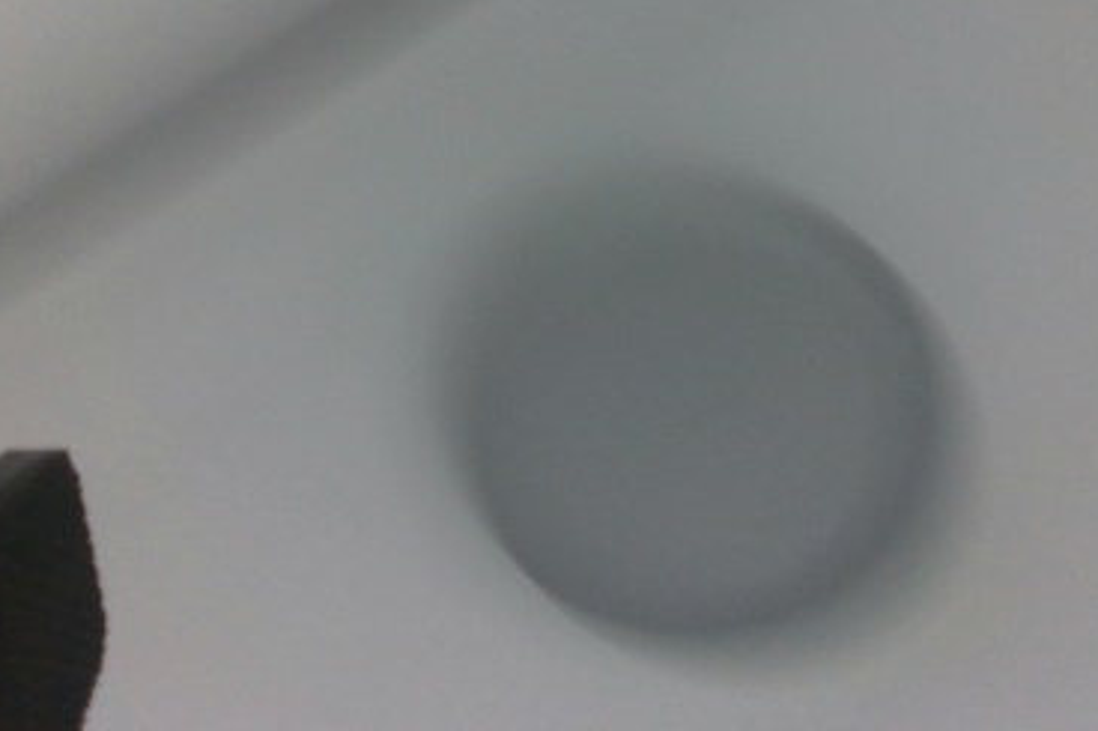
1. Ignore everything else; how wide is the bowl at <690, 398>?
Approximately 192mm
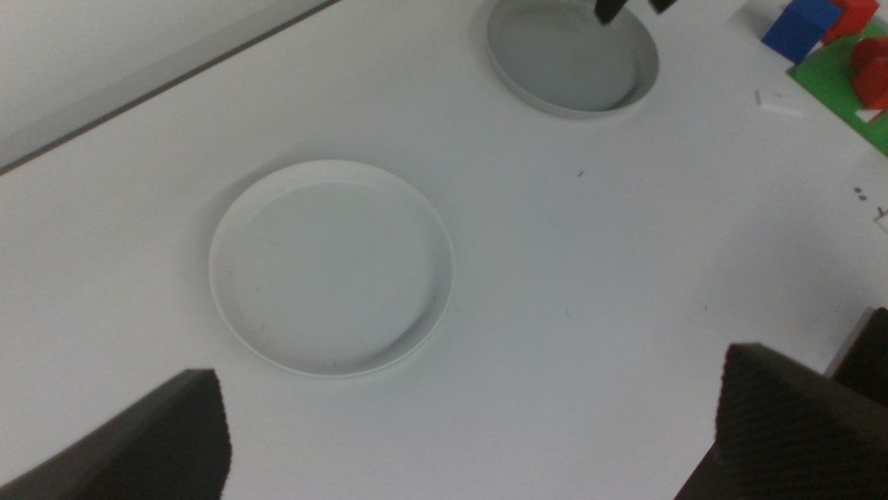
2. Ignore everything else; how wide is the white bowl at <330, 268>?
Approximately 188mm
